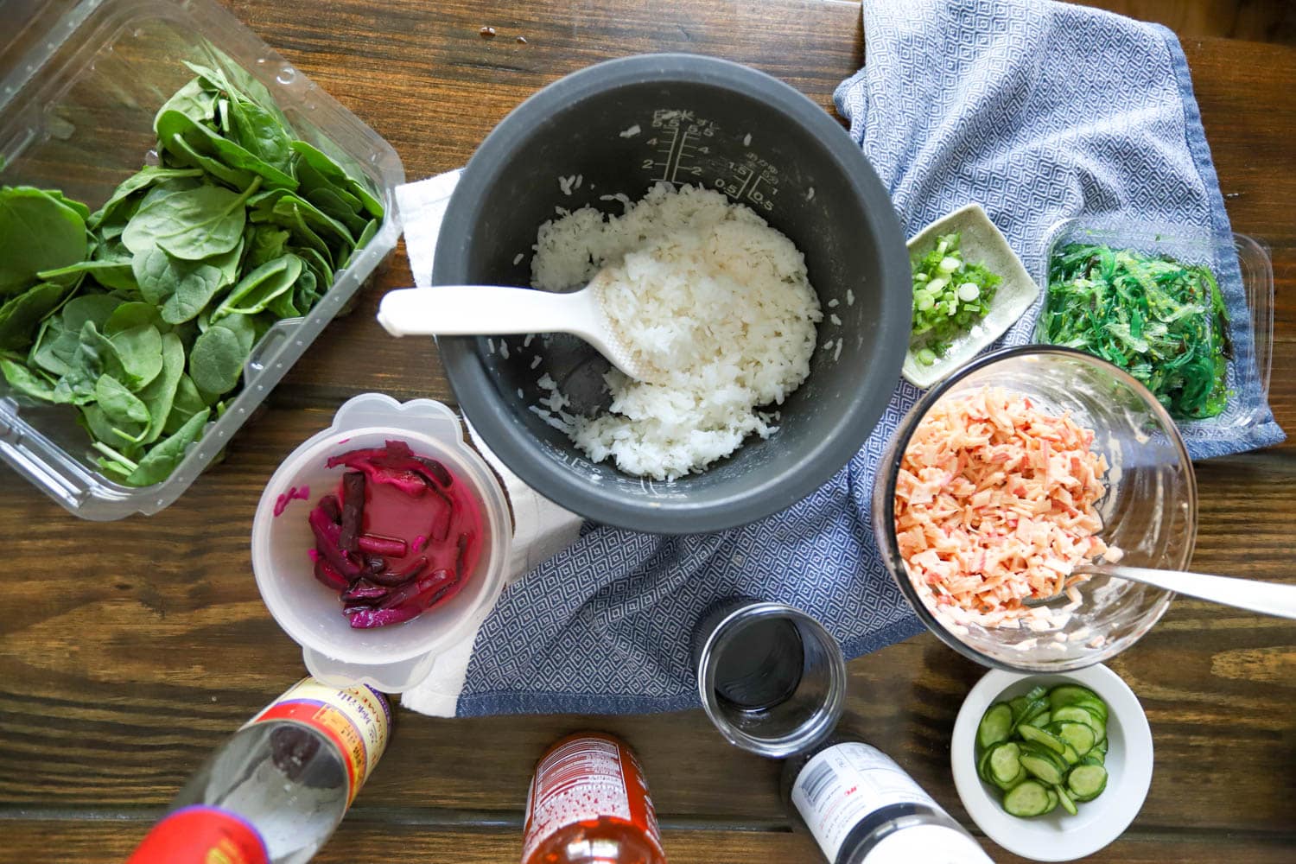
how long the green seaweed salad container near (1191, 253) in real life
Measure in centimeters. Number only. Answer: 15.1
